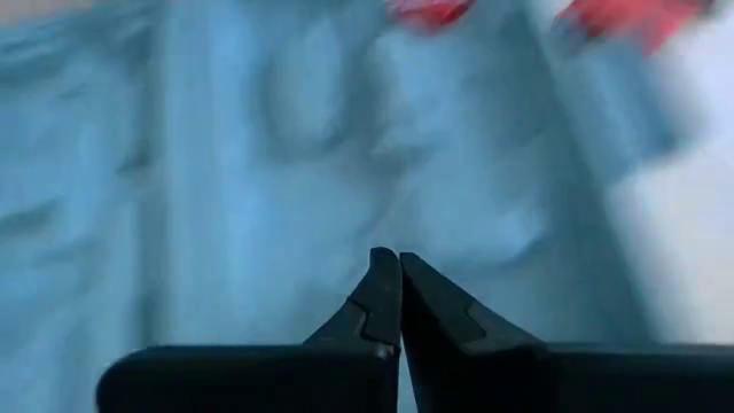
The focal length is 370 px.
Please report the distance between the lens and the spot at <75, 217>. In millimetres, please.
155 millimetres.
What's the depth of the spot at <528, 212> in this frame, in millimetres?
It's about 127 millimetres away.
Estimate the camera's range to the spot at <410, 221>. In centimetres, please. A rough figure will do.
Its depth is about 13 centimetres.
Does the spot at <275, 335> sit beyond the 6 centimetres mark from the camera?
Yes.
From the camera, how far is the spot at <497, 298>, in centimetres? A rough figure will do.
Maybe 12 centimetres.
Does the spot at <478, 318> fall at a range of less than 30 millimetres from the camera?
No.
